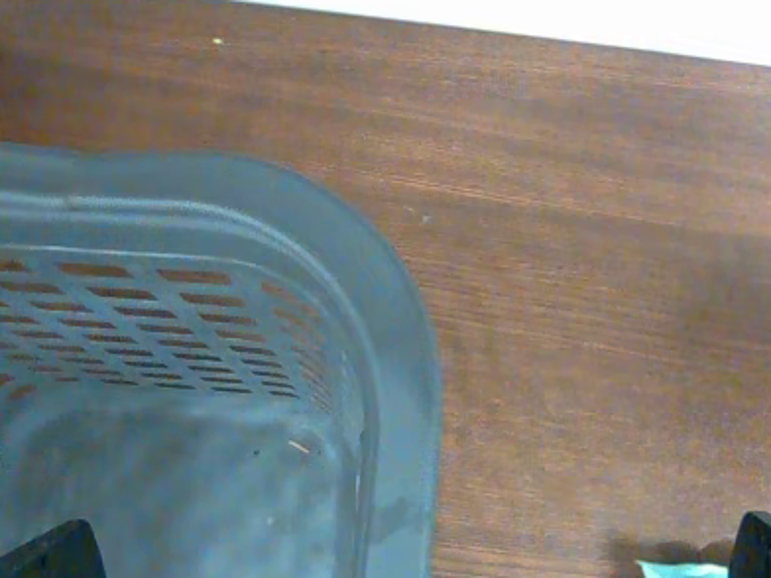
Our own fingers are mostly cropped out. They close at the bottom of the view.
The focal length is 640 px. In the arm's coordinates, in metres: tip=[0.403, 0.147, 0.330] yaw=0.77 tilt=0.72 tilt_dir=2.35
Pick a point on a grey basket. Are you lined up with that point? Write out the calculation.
Grey basket: pixel (115, 345)
Going straight down, the gripper lands at: (418, 534)
Gap right in the picture ≈ -0.154 m
Gap up in the picture ≈ 0.082 m
Picture right, in the arm's axes = (cos(yaw), sin(yaw)) = (cos(0.77), sin(0.77)) = (0.718, 0.696)
Picture up, in the arm's axes = (-sin(yaw), cos(yaw)) = (-0.696, 0.718)
Move = gap right * picture right + gap up * picture up = -0.154 * (0.718, 0.696) + 0.082 * (-0.696, 0.718) = (-0.168, -0.048) m
New position = tip + move = (0.403, 0.147) + (-0.168, -0.048) = (0.235, 0.099) m
Length of the move = sqrt((-0.168)^2 + (-0.048)^2) = 0.175 m
Lined up (within 0.02 m)? 0.175 >= 0.02, so no
